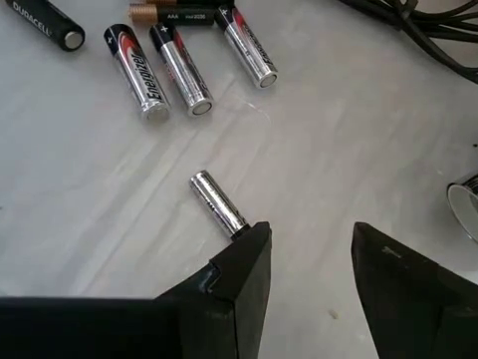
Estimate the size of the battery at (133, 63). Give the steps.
Real size: about 4.9 cm
Edge pixels: (114, 25), (160, 118)
Size in pixels = sqrt((160 - 114)^2 + (118 - 25)^2) = 104 px
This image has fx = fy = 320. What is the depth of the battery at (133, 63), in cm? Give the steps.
Distance from the camera = focal length * real size / size in pixels = 320 * 4.9 / 104 = 15.1 cm
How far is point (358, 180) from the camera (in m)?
0.170
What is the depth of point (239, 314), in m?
0.063
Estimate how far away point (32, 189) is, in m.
0.130
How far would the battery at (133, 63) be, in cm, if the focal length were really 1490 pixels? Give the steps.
Distance from the camera = focal length * real size / size in pixels = 1490 * 4.9 / 104 = 70.2 cm
